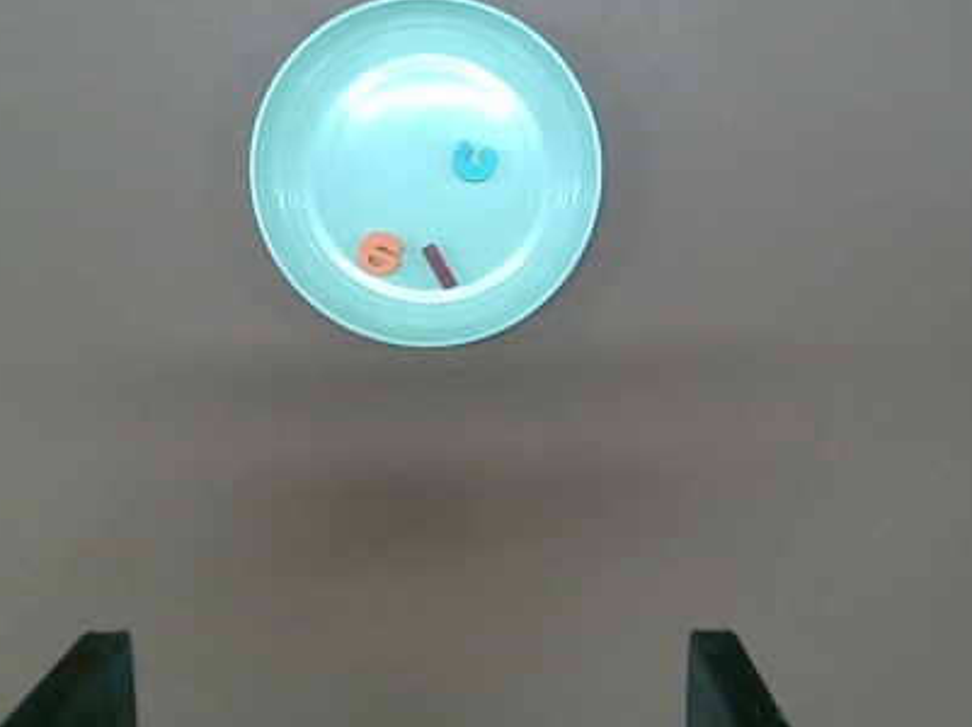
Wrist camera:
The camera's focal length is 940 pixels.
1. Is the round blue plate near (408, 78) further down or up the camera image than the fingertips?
up
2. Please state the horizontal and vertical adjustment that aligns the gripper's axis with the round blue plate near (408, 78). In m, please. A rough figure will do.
left: 0.03 meters / up: 0.15 meters
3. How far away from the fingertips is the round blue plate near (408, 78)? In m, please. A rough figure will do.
0.42 meters
